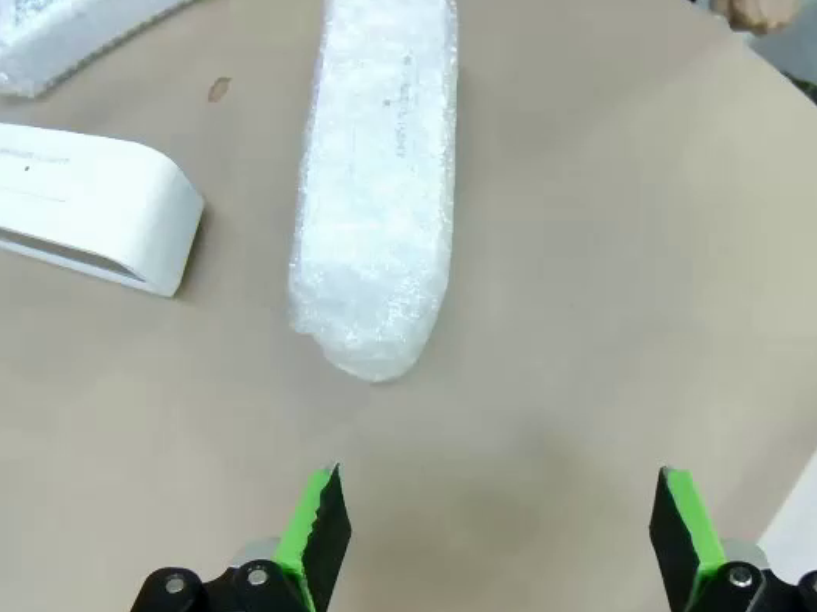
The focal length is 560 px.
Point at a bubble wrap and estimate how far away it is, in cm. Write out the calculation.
Position in the image: (378, 171)
Edge pixels: (304, 161), (452, 176)
Apparent size = sqrt((452 - 304)**2 + (176 - 161)**2) = 149 px
True size ~ 5.2 cm
Distance from the camera = focal length * true size / apparent size = 560 * 5.2 / 149 = 19.5 cm
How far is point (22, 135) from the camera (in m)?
0.180
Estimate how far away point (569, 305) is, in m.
0.263
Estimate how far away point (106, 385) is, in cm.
23.4
